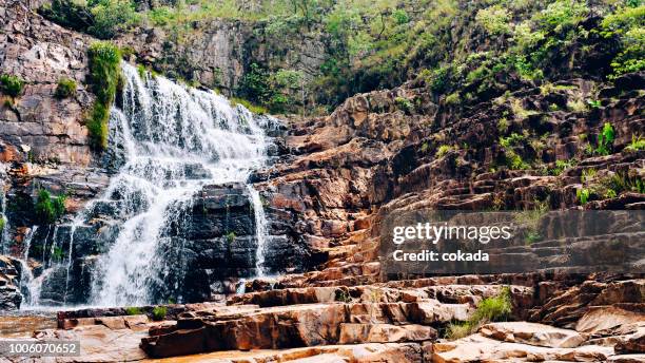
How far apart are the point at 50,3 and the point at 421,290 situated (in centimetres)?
3580

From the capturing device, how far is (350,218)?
2798 cm

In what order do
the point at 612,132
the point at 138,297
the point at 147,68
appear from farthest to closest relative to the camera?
1. the point at 147,68
2. the point at 138,297
3. the point at 612,132

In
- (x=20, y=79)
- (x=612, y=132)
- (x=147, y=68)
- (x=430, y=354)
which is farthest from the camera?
(x=147, y=68)

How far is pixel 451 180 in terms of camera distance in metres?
20.6

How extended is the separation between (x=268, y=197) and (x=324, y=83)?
17235 millimetres

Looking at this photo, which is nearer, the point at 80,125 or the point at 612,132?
the point at 612,132

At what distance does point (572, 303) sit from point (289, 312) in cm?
577

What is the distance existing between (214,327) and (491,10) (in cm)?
2567

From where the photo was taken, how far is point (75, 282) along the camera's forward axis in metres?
24.1

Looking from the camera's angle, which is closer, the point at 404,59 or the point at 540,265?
the point at 540,265

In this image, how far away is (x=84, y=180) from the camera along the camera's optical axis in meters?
27.8

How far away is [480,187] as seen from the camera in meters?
17.9

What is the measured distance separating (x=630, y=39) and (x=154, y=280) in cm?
2142

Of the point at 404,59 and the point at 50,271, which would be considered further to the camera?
the point at 404,59

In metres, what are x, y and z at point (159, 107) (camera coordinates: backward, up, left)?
(-34.41, 4.35, 9.54)

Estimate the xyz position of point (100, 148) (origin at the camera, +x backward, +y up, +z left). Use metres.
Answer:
(-30.70, 1.74, 11.60)

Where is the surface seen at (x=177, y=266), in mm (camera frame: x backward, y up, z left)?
(-24625, -3556, 6075)

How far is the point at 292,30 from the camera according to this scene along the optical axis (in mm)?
44438

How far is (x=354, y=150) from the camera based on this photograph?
102 feet

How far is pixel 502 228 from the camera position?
15.8 m

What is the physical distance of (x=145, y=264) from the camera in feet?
80.9

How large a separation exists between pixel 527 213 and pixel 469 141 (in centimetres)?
655
